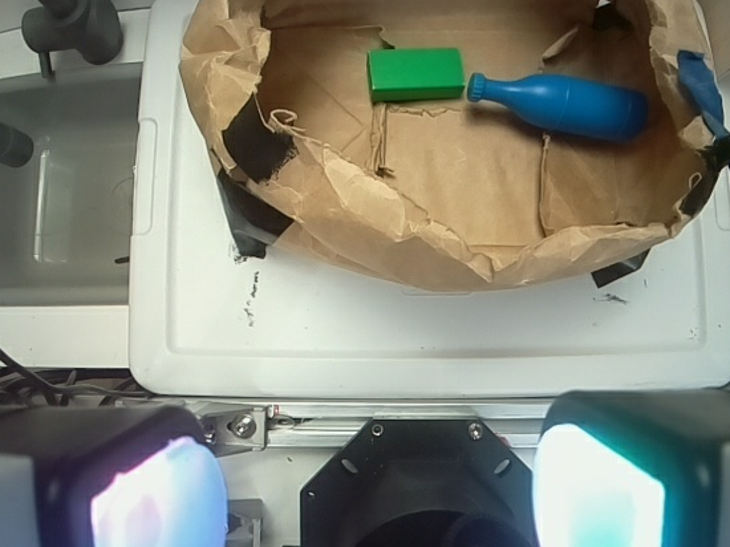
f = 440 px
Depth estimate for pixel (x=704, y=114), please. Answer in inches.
7.2 in
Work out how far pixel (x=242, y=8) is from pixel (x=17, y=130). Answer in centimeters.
23.1 cm
